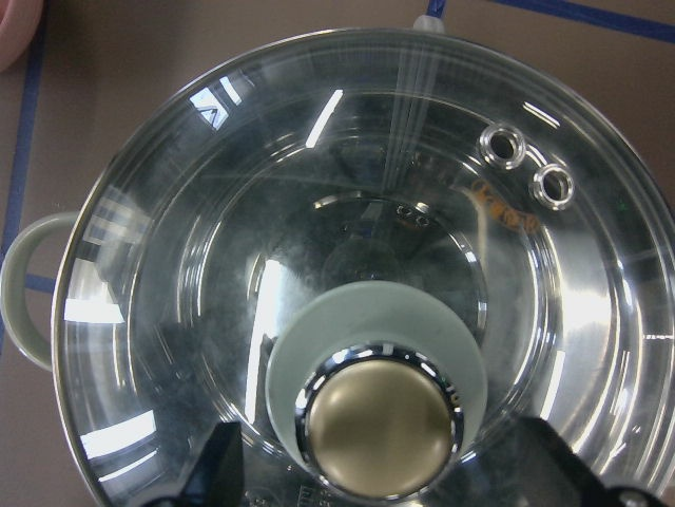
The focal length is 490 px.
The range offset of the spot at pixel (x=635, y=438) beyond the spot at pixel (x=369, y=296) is 30 mm.
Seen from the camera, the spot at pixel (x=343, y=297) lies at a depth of 159 mm.
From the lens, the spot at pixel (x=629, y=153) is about 173 mm away.
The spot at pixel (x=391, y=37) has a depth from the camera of 175 mm.
